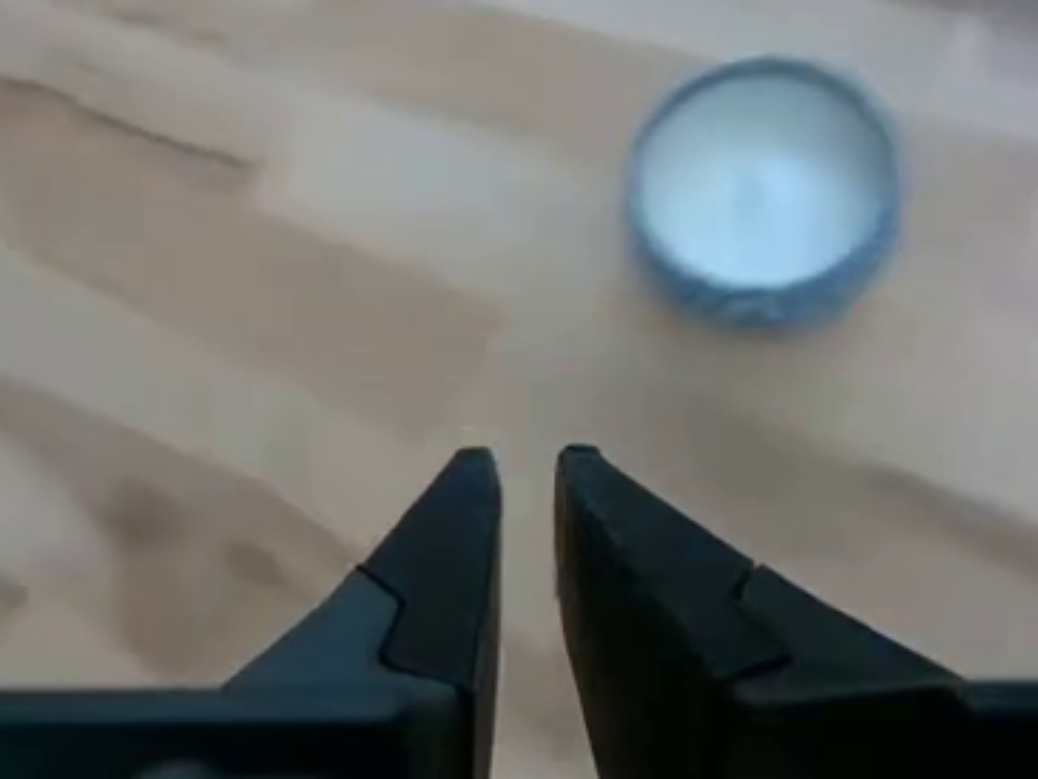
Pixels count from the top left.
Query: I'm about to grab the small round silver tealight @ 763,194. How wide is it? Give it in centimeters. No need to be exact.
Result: 6 cm
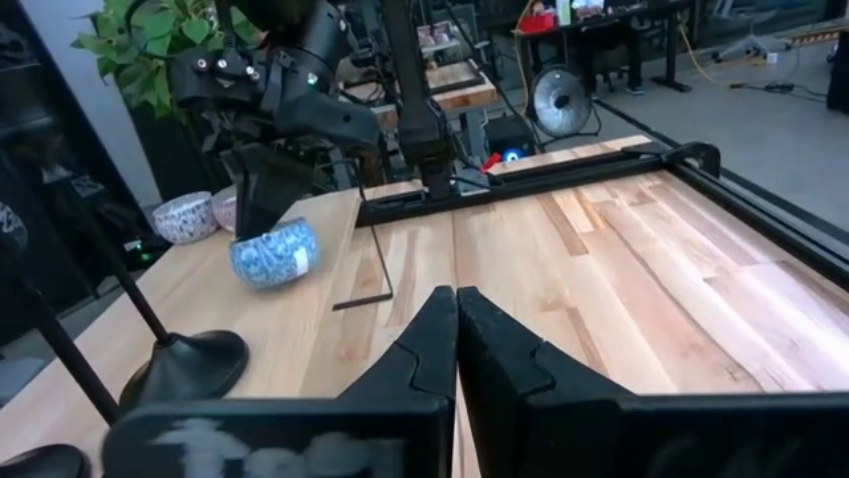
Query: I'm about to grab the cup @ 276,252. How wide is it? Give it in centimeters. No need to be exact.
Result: 4 cm
